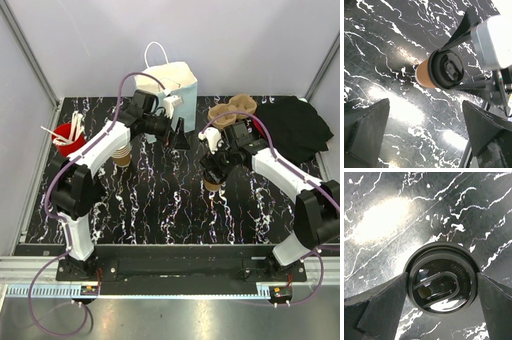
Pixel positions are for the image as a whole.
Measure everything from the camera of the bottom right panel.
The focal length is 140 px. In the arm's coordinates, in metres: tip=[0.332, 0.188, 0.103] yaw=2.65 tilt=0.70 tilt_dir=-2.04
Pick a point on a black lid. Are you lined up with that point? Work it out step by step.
Black lid: at (441, 282)
Where the gripper would land if it went straight down: (441, 275)
Offset right in the picture ≈ 0.001 m
Offset up in the picture ≈ -0.008 m
Picture right, in the arm's axes = (cos(yaw), sin(yaw)) = (cos(2.65), sin(2.65)) = (-0.882, 0.472)
Picture up, in the arm's axes = (-sin(yaw), cos(yaw)) = (-0.472, -0.882)
Move = offset right × picture right + offset up × picture up = 0.001 × (-0.882, 0.472) + (-0.008) × (-0.472, -0.882) = (0.003, 0.008) m
Goal = tip + move = (0.332, 0.188) + (0.003, 0.008) = (0.335, 0.196) m
Length of the move = √(0.003² + 0.008²) = 0.009 m
Lined up (within 0.02 m)? 0.009 < 0.02, so yes
